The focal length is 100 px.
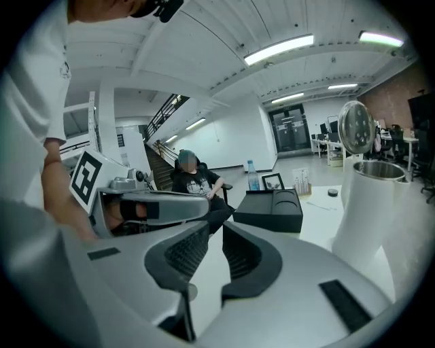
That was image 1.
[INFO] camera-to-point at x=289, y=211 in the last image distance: 0.9 feet
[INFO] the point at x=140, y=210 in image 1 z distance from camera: 0.3 feet
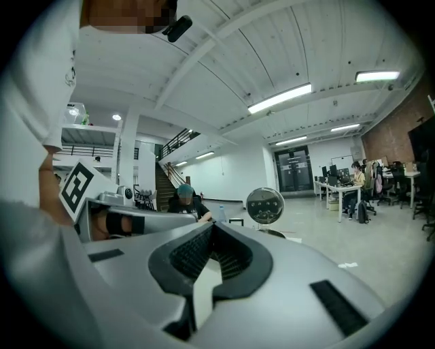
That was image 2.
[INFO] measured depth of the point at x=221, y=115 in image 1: 12.5 feet
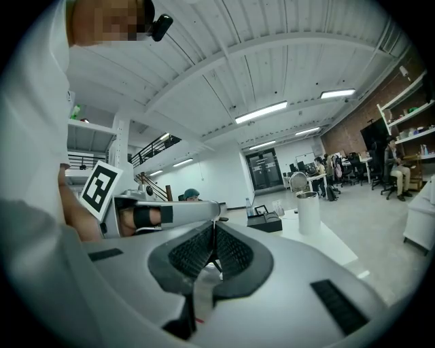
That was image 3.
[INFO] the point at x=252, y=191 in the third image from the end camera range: 1.7 feet
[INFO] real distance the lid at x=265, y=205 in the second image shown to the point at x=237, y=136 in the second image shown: 12.8 feet
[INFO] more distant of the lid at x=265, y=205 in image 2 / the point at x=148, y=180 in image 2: the point at x=148, y=180 in image 2
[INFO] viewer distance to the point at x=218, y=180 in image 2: 15.8 feet
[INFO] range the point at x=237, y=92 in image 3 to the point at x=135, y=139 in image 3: 23.2 feet
